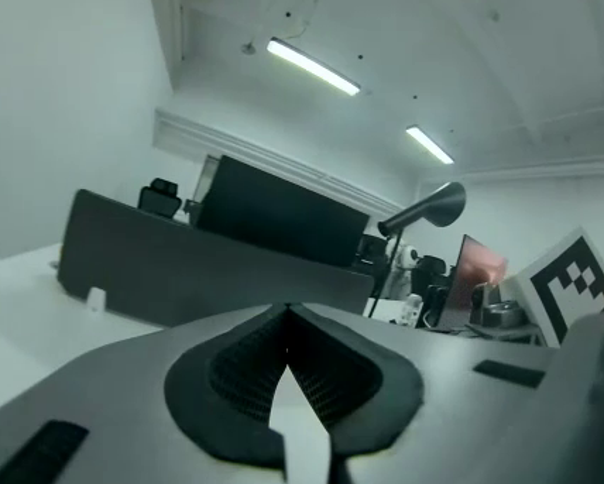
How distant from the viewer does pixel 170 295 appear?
17.07 inches

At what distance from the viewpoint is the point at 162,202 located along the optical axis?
2.149m

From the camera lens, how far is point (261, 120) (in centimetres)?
304.2

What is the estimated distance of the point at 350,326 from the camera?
0.299ft

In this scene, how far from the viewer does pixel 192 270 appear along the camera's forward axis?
444 millimetres

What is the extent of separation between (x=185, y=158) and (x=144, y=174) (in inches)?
28.17

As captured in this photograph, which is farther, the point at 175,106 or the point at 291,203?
the point at 175,106

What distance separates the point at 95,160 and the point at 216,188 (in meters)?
1.857

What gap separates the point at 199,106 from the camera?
2663mm

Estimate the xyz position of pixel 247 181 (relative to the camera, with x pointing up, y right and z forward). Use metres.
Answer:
(0.179, -0.162, 0.602)

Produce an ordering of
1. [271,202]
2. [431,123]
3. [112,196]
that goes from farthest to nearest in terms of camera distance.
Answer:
[431,123]
[112,196]
[271,202]

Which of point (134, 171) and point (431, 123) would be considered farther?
point (431, 123)

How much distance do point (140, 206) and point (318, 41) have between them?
308.5cm

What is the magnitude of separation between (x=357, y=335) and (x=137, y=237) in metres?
0.476

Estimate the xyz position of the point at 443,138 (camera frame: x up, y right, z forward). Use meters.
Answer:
(1.781, 2.681, 3.266)

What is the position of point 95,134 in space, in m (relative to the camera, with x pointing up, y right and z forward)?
(0.820, -1.753, 1.172)

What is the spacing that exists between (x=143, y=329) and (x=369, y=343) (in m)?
0.526

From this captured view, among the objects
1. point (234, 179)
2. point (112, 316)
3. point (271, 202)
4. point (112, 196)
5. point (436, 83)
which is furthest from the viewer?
point (436, 83)

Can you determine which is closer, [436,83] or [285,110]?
[436,83]

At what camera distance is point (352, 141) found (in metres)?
3.678

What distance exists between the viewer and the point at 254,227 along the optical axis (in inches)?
25.56

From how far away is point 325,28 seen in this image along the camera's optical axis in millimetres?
1791

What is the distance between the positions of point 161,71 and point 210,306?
3.040 meters
